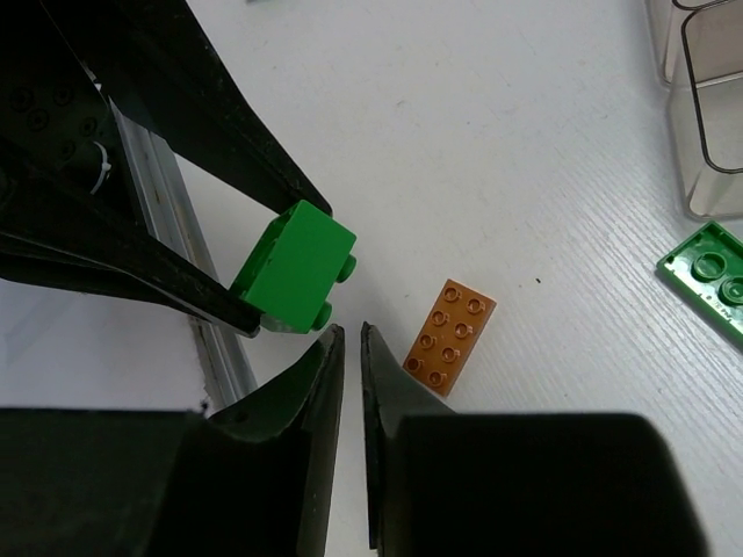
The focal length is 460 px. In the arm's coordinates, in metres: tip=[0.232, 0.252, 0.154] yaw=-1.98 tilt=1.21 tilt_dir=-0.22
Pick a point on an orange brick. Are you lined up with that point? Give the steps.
Orange brick: pixel (451, 335)
Spot straight below the gripper: (352, 335)
Gap right in the image ≈ -0.006 m (measured in the arm's xy plane; from this camera angle, the point appears right of the landing spot)
Gap up in the image ≈ 0.020 m
Image right, in the arm's axes = (cos(yaw), sin(yaw)) = (cos(-1.98), sin(-1.98)) = (-0.398, -0.917)
Image up, in the arm's axes = (-sin(yaw), cos(yaw)) = (0.917, -0.398)
Move = gap right × image right + gap up × image up = -0.006 × (-0.398, -0.917) + 0.020 × (0.917, -0.398) = (0.021, -0.002) m
Goal = tip + move = (0.232, 0.252) + (0.021, -0.002) = (0.253, 0.250) m
Length of the move = √(0.021² + (-0.002)²) = 0.021 m
Lined up (within 0.02 m)? 0.021 ≥ 0.02, so no
